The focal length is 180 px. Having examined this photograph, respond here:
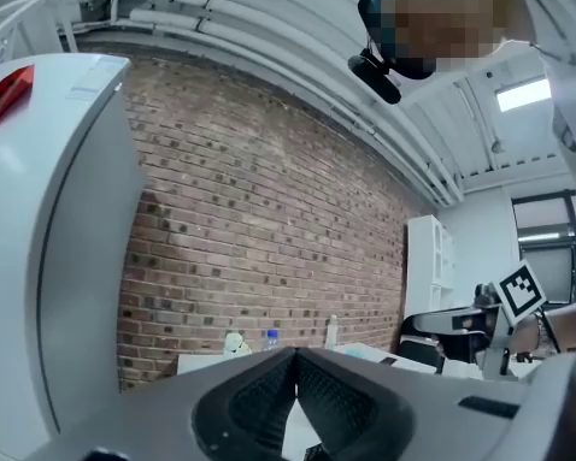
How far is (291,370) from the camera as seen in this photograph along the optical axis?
0.090m

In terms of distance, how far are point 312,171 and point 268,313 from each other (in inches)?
36.72

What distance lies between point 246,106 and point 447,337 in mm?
1370

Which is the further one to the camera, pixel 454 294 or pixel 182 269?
pixel 454 294

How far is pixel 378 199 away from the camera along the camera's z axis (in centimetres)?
156.1

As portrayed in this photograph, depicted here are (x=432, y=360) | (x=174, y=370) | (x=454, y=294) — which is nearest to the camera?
(x=174, y=370)

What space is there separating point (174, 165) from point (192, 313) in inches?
27.69

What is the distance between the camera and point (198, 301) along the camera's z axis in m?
0.731

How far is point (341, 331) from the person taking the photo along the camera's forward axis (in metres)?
1.097

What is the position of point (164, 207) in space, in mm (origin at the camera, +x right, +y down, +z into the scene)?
(-554, -118, 741)

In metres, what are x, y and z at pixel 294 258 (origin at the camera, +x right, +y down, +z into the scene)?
(0.038, 0.156, 1.021)

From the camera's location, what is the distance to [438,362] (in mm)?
941

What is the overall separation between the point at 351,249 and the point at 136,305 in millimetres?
1297

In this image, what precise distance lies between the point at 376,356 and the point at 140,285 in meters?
1.294

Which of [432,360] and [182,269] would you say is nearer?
[182,269]

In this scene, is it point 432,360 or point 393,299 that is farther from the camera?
point 393,299

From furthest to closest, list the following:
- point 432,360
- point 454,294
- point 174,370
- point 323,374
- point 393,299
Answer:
point 454,294 → point 393,299 → point 432,360 → point 174,370 → point 323,374

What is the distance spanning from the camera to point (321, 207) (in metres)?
1.187

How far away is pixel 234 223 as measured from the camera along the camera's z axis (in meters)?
0.890

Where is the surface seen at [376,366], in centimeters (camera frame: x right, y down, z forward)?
(4.4, 6.5, 6.8)

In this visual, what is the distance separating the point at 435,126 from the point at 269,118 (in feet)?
5.964

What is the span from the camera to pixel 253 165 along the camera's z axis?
100.2cm

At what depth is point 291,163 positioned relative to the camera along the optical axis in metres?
1.132
